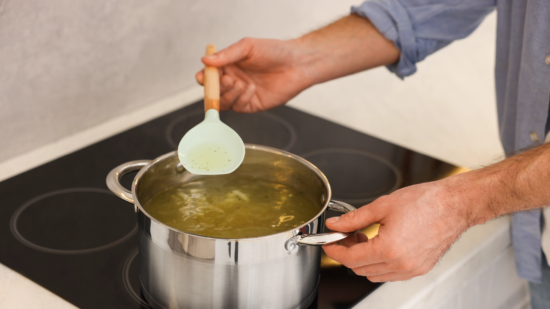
closest between the pot rim and the induction burner ring seen at (261, 115):
the pot rim
foreground pick, the pot side handle seen at (323, 236) vs the white silicone ladle:
the pot side handle
Euclidean the pot rim seen at (246, 147)–the pot side handle seen at (323, 236):
20.7 cm
